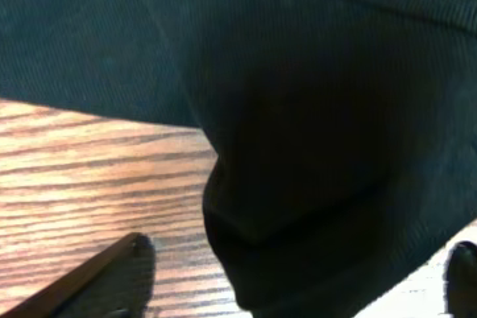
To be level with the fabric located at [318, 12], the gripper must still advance 4.4 centimeters.
